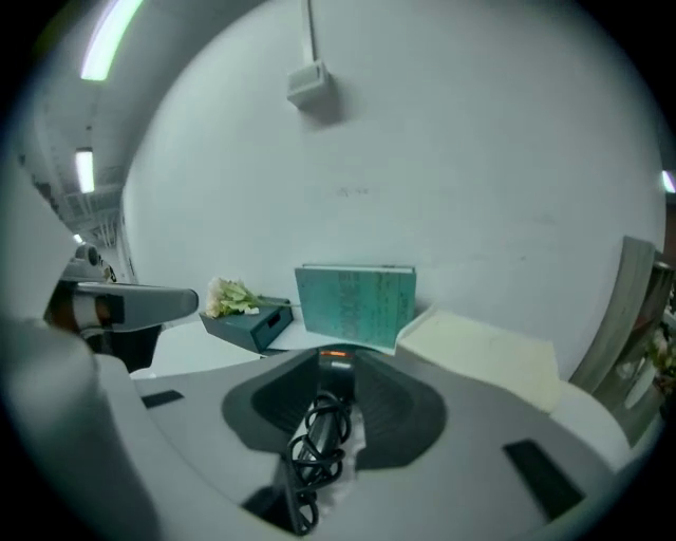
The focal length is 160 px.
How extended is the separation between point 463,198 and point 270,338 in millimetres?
519

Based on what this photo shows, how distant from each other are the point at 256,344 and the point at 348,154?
1.470 ft

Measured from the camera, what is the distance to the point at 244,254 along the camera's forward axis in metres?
0.440

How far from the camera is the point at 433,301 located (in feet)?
1.042

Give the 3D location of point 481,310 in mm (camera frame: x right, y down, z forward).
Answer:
(319, 89, 287)

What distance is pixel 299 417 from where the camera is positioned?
0.080 meters

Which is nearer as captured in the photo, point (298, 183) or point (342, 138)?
point (342, 138)

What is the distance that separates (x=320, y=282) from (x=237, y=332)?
231 millimetres

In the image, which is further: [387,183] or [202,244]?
[202,244]

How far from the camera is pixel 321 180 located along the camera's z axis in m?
0.311

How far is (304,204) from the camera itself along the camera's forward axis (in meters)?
0.340

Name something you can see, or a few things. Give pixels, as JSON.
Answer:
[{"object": "cord", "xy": [315, 445]}]

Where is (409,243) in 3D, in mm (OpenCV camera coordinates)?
(137, -54, 300)

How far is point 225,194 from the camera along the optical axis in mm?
403

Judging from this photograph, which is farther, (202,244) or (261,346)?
(202,244)

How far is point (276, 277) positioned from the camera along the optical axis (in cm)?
42.7

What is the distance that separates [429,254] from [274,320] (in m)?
0.386

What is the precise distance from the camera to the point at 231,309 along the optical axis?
14.33 inches
